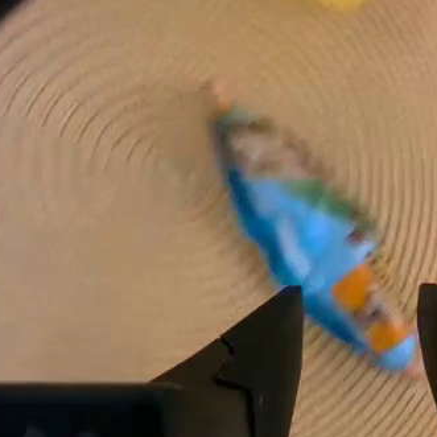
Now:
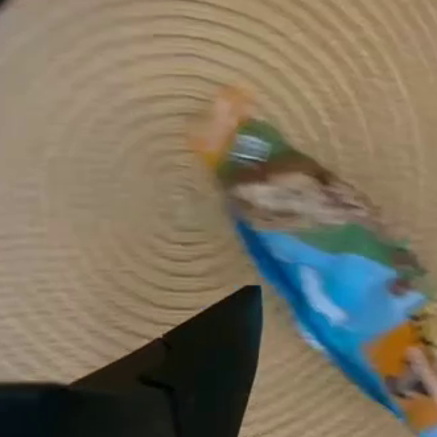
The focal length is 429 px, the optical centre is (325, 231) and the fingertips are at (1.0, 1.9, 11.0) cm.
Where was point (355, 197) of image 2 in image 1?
[315, 159]
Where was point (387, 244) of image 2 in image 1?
[345, 202]
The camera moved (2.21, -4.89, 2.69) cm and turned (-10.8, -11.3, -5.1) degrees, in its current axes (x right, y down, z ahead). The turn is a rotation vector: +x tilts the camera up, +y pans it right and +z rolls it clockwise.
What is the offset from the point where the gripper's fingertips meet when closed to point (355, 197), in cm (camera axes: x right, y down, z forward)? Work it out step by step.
Match in image 1: (315, 159)
Lens distortion: small
With the camera's turn undone = (315, 159) rotated by (10.8, 11.3, 5.1) degrees = (413, 73)
Parallax in y = 73 − 197 = -124 px
Pixels from centre = 73 − 231 = -158 px
Depth = (focal length × move down − pixels from centre × move ahead) / parallax = (429 × (-4.89) − (-158) × 2.69) / (-124) = (-2097.81 − (-425.02)) / (-124) = -1672.79 / (-124) = 13.5 cm
Right of the camera = (x − centre x) × depth / focal length = (355 − 325) × 13.5 / 429 = 0.9 cm
Down from the camera = (y − centre y) × depth / focal length = (197 − 231) × 13.5 / 429 = -1.1 cm
From the fingertips = (right, down, depth) − fingertips = (0.9, -1.1, 13.5) − (1.0, 1.9, 11.0) = (-0.1, -3.0, 2.5) cm
Between the fingers? no
